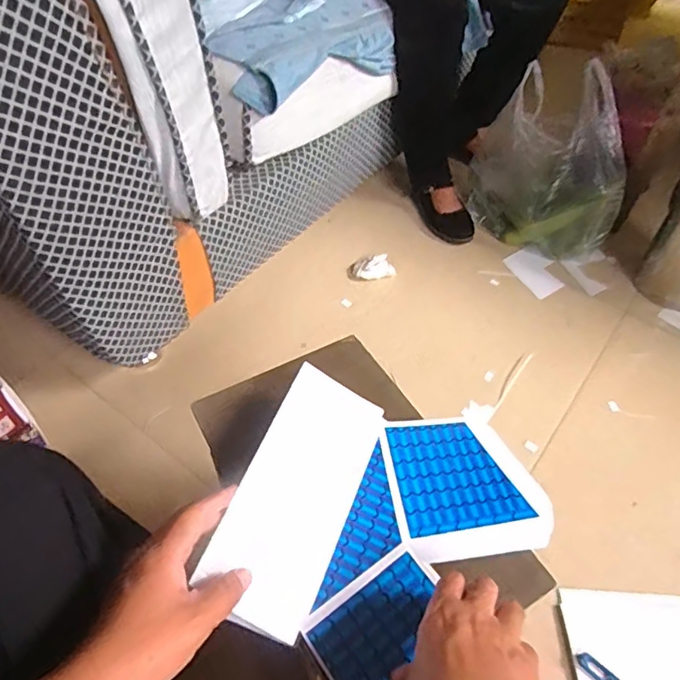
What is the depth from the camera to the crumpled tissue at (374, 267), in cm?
117.2
